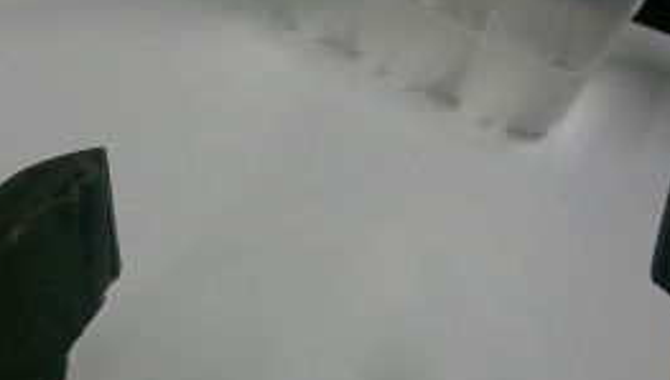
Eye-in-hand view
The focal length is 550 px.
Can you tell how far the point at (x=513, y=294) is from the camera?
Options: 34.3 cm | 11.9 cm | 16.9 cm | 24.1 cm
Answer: 24.1 cm
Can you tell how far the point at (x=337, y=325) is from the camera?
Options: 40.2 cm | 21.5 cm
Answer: 21.5 cm
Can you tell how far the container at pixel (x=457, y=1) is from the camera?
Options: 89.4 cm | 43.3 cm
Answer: 43.3 cm
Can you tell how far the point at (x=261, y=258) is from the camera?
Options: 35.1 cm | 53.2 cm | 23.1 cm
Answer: 23.1 cm
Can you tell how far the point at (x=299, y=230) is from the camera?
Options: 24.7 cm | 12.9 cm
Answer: 24.7 cm
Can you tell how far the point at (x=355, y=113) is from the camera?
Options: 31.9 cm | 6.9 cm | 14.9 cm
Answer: 31.9 cm
